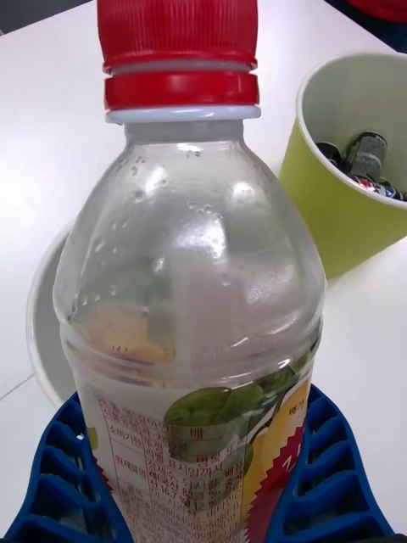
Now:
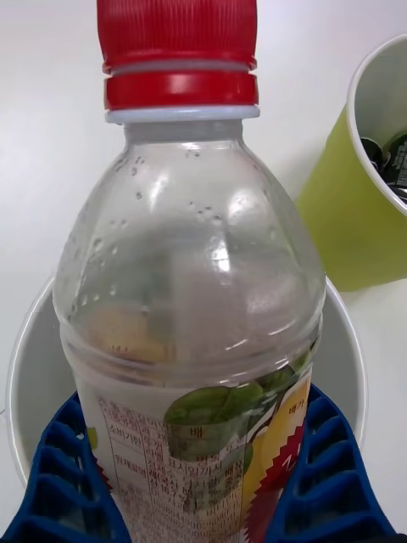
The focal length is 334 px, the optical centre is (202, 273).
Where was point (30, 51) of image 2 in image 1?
[40, 85]
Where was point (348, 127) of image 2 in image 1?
[299, 120]
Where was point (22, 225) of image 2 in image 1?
[31, 226]
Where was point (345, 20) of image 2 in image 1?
[310, 56]
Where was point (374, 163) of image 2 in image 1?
[333, 161]
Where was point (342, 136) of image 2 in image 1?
[296, 130]
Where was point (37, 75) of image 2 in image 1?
[46, 104]
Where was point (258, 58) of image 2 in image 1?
hidden
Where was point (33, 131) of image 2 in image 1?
[42, 149]
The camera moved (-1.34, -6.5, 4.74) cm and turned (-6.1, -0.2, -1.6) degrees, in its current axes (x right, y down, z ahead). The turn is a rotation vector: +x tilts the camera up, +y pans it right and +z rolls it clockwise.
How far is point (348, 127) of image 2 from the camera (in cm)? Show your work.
Match in image 1: (299, 120)
Lens distortion: small
Corrected for the turn = (299, 120) rotated by (6.1, 0.2, 1.6) degrees = (311, 77)
Disparity in y = 77 - 127 = -50 px
Pixels from centre = 77 - 273 = -196 px
Depth = (focal length * move down - pixels from centre * move ahead) / disparity = (334 * (-6.5) - (-196) * 4.74) / (-50) = (-2171 - (-929.04)) / (-50) = -1241.96 / (-50) = 24.8 cm
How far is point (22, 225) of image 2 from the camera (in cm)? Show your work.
Match in image 1: (31, 226)
Lens distortion: small
Corrected for the turn = (31, 226) rotated by (6.1, 0.2, 1.6) degrees = (31, 184)
Disparity in y = 184 - 225 = -41 px
Pixels from centre = 184 - 273 = -89 px
Depth = (focal length * move down - pixels from centre * move ahead) / disparity = (334 * (-6.5) - (-89) * 4.74) / (-41) = (-2171 - (-421.86)) / (-41) = -1749.14 / (-41) = 42.7 cm
